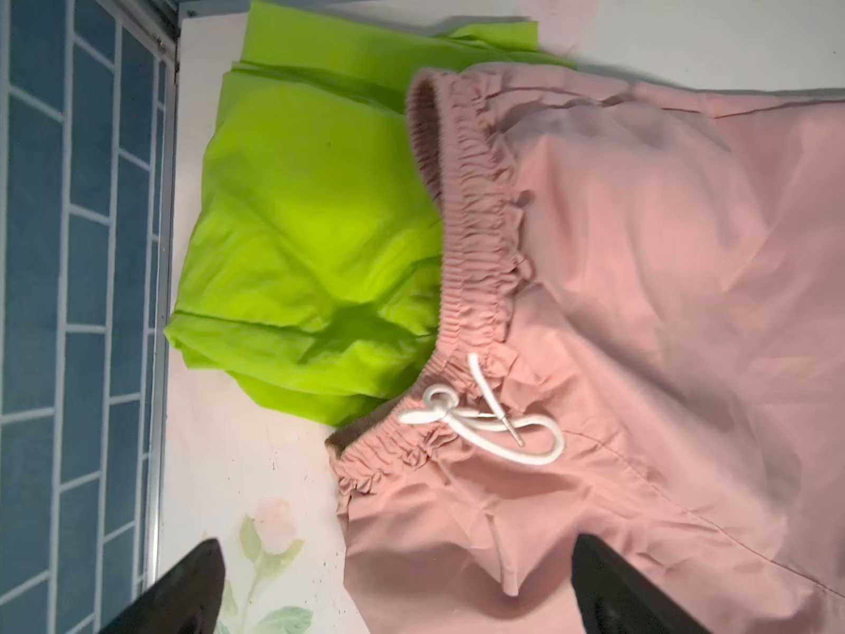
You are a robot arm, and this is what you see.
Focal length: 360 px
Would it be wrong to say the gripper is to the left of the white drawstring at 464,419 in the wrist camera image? no
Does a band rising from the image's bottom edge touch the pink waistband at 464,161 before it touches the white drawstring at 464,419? no
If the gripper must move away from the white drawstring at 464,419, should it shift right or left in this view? left
